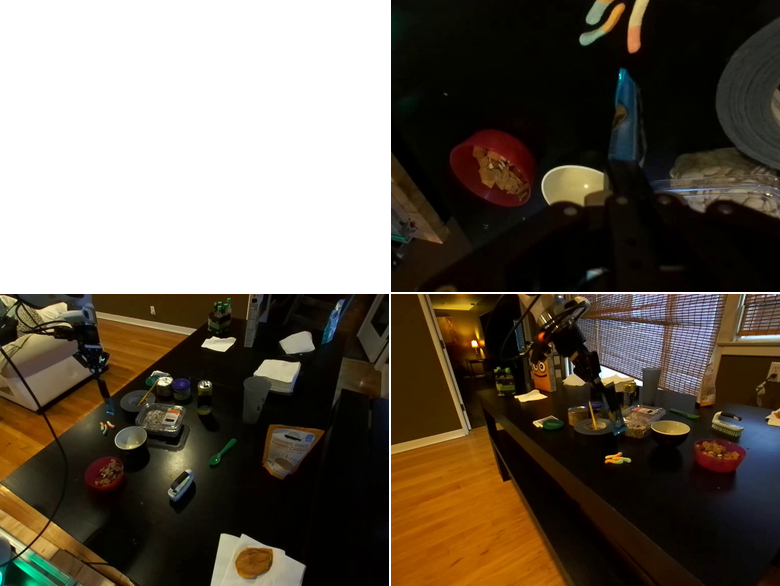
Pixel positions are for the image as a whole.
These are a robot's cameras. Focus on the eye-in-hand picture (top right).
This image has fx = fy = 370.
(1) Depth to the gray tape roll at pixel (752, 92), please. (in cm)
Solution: 29 cm.
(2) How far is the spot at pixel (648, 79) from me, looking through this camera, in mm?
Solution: 363 mm.
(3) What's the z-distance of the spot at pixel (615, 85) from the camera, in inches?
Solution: 15 in.
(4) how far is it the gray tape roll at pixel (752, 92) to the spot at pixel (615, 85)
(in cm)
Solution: 13 cm.
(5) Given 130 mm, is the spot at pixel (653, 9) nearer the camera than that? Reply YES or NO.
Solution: NO.
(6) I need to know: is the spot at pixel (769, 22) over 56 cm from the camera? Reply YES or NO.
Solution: NO.
